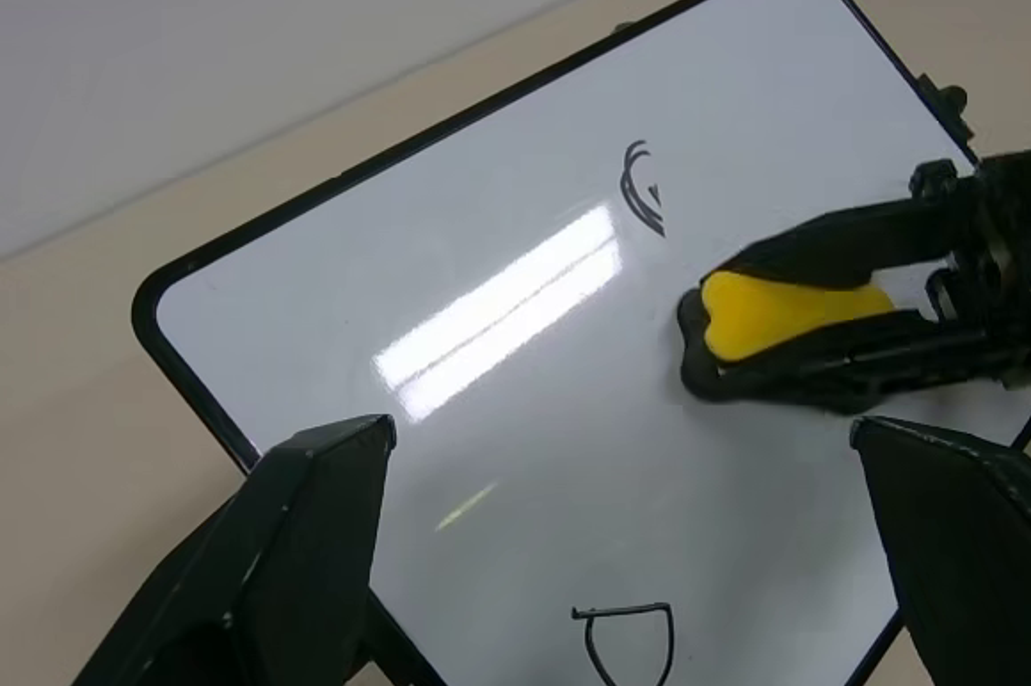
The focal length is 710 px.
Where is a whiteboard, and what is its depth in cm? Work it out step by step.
Location: (471, 288)
Opposite edges: (457, 121), (866, 647)
Span in pixels = √((866 − 457)² + (647 − 121)²) = 666 px
Physical span ≈ 19.1 cm
Distance = focal length × physical span ÷ span in pixels = 710 × 19.1 ÷ 666 = 20.4 cm
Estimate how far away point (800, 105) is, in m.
0.251
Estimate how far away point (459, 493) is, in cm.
17.2
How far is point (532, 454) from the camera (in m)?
0.181
